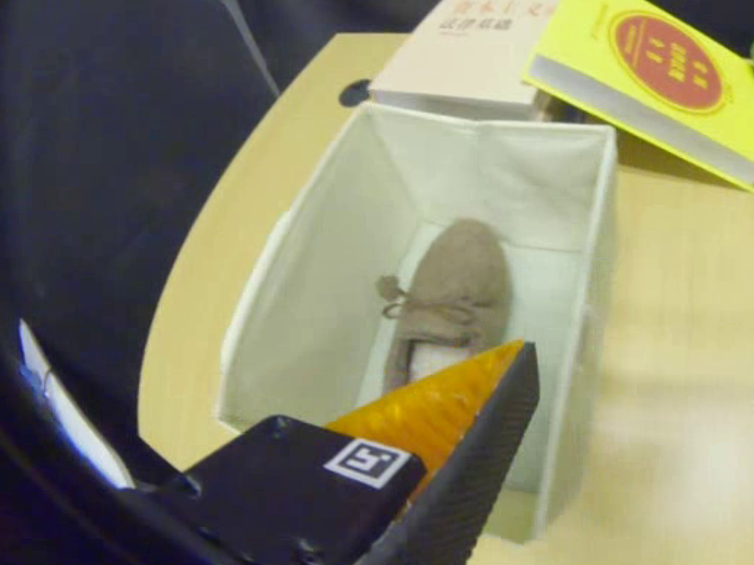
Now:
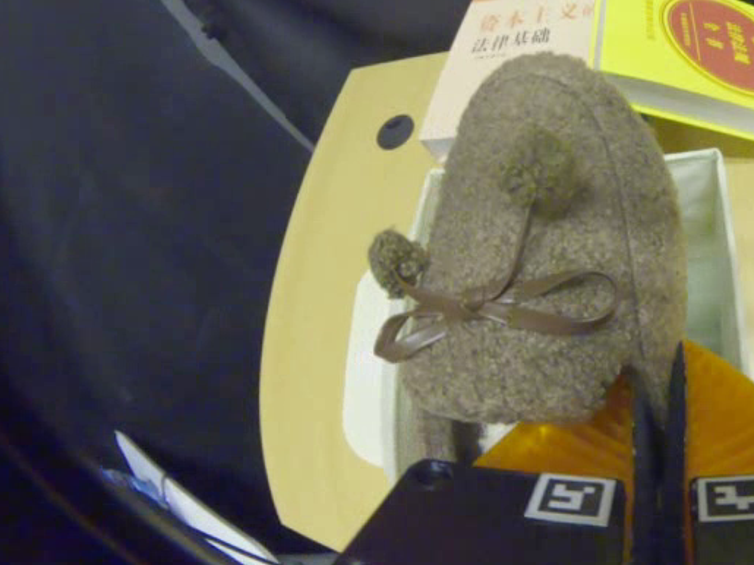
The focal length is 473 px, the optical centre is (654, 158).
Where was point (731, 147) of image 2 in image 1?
[647, 153]
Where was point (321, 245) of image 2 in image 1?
[252, 187]
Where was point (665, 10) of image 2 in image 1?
[616, 20]
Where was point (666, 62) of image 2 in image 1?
[602, 62]
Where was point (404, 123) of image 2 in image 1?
[365, 86]
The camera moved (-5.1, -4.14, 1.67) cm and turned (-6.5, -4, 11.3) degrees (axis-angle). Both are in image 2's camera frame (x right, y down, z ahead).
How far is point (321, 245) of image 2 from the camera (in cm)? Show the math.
Same point in image 1: (252, 187)
Lens distortion: too large to triangulate
Depth ≈ 42.3 cm
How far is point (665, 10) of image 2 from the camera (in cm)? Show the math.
Same point in image 1: (616, 20)
Lens distortion: too large to triangulate
Depth ≈ 40.6 cm
